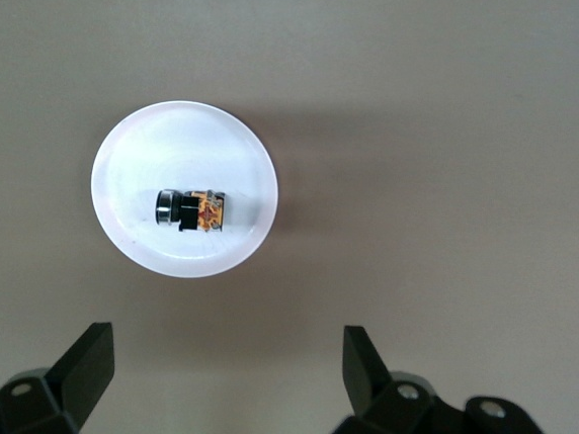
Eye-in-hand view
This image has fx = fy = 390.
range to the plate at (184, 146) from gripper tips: 26.0 cm
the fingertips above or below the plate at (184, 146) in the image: below
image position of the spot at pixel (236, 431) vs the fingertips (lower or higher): lower
